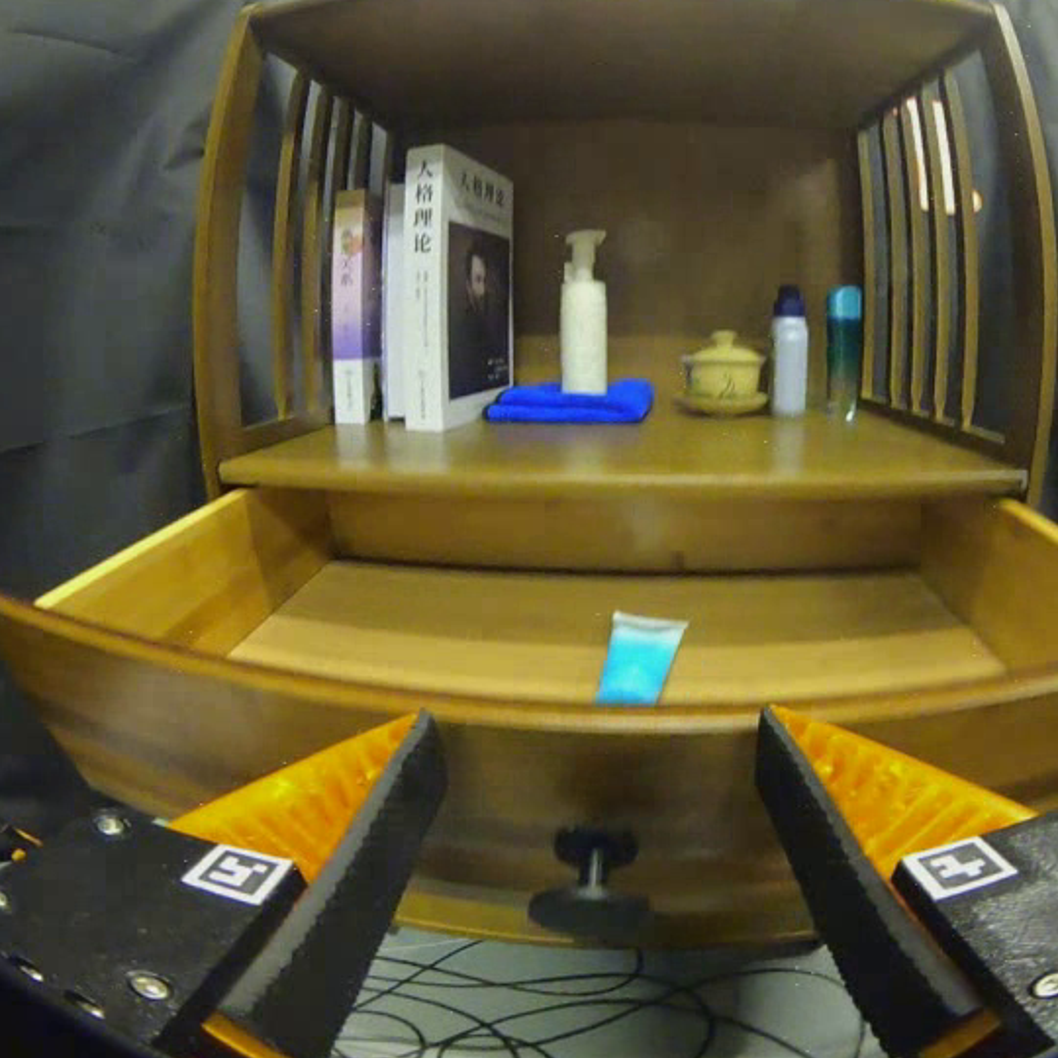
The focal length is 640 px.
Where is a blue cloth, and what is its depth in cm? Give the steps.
Pixel: (528, 402)
Edges: (496, 400), (651, 400)
Apparent span = 651 - 496 = 155 px
Actual span ~ 13.8 cm
Depth = focal length * actual span / apparent span = 640 * 13.8 / 155 = 57.0 cm
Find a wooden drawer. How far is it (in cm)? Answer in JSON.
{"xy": [240, 643], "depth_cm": 34.9}
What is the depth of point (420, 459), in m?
0.41
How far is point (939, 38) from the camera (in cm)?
33.8
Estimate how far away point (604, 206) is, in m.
0.67
